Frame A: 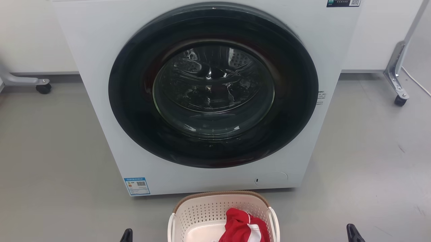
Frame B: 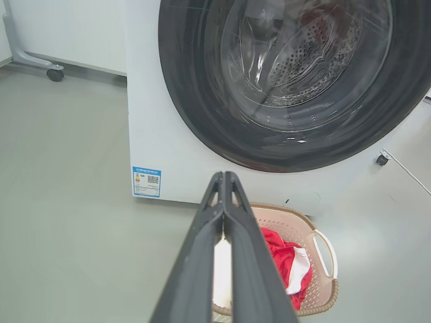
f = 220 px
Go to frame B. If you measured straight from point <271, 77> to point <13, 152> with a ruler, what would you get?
0.774 meters
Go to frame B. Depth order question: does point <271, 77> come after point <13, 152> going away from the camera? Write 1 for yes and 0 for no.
0
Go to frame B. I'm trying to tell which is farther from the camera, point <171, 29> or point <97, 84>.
point <97, 84>
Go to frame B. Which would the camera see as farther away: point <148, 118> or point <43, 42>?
point <43, 42>
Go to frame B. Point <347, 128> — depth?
0.459 meters
